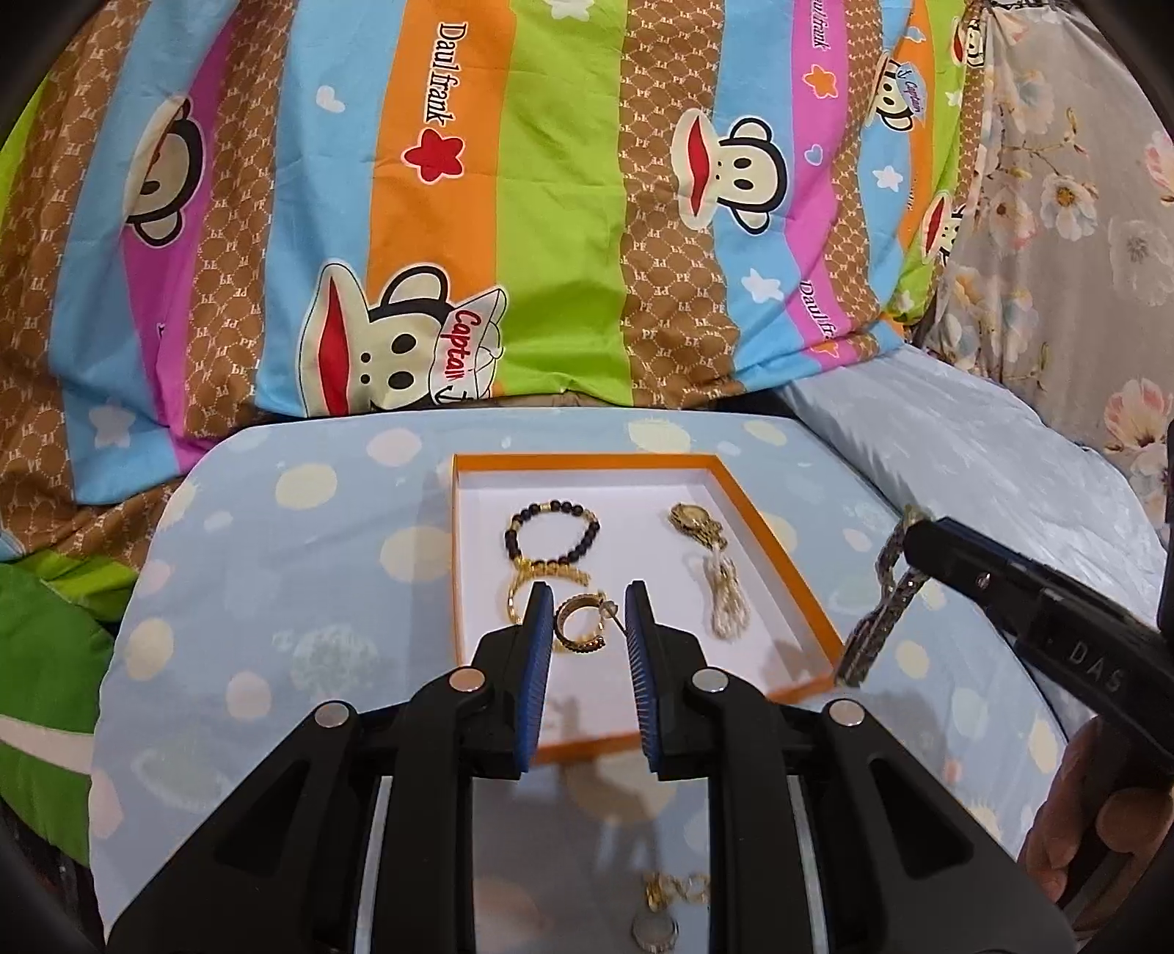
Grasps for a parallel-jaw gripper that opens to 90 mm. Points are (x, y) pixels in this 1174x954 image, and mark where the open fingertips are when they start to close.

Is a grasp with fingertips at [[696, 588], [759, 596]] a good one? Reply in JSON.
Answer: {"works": true}

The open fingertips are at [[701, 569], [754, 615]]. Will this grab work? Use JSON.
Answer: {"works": false, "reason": "slips"}

